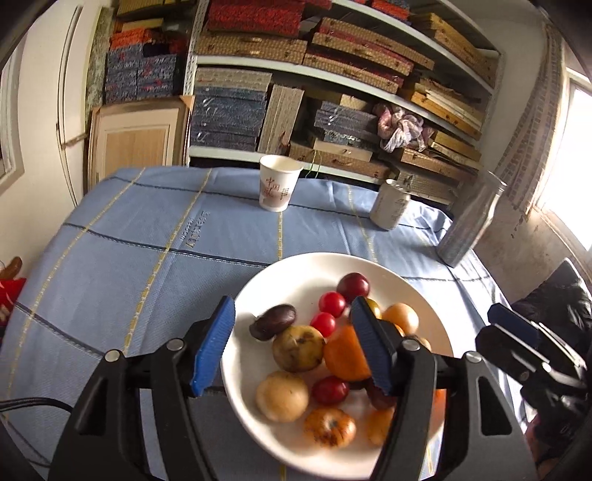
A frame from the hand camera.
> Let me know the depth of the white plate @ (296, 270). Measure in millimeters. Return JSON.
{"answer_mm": 262}
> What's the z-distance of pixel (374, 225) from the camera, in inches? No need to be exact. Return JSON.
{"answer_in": 17}
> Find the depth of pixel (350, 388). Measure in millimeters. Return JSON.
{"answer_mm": 169}
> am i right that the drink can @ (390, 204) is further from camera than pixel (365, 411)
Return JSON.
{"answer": true}
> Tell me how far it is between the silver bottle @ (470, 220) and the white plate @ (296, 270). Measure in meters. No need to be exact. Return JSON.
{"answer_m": 0.36}
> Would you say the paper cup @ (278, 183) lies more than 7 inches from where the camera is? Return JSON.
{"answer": true}
